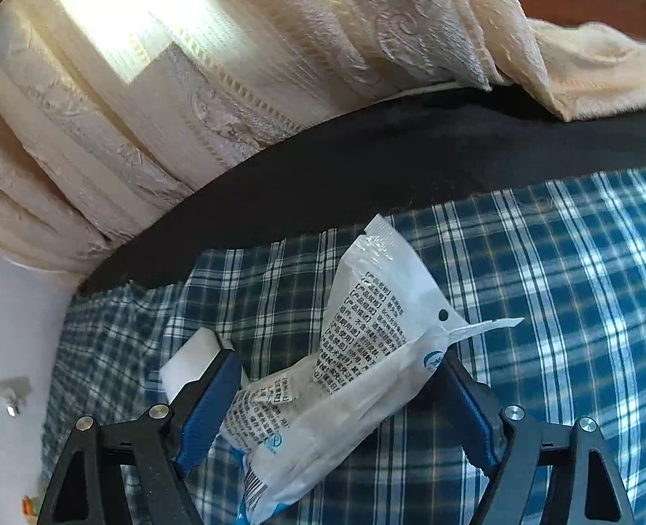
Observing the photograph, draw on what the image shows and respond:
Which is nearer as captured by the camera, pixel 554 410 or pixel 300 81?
pixel 554 410

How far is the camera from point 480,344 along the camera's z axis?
111 millimetres

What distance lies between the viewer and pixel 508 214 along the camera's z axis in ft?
0.45

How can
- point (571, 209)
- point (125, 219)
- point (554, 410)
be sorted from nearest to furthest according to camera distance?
point (554, 410) → point (571, 209) → point (125, 219)

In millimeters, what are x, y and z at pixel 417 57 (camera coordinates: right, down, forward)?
(56, -126, 136)

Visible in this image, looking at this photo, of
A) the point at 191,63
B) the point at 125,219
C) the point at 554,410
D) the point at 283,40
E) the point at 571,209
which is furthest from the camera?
the point at 125,219

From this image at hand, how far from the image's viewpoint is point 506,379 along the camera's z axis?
0.10 meters

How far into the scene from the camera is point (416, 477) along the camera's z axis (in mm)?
92

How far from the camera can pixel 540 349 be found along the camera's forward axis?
96 millimetres

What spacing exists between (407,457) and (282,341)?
3.64 inches

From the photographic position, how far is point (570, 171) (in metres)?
0.13

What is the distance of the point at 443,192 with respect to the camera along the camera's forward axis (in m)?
0.16

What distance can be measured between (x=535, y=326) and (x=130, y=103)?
1.179 ft

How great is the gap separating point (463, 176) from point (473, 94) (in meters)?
0.10

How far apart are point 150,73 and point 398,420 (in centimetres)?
32.6

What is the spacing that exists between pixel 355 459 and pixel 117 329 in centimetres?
30.1

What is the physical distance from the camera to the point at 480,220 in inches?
5.64

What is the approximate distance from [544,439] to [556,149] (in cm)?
18.4

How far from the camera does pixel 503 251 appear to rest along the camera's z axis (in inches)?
5.03

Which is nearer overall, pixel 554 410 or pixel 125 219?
pixel 554 410

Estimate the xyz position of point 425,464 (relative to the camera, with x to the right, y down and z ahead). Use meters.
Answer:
(0.042, 0.085, 0.094)

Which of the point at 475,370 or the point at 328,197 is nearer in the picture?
the point at 475,370

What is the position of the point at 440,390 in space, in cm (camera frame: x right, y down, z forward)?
(4.4, 4.9, 9.5)
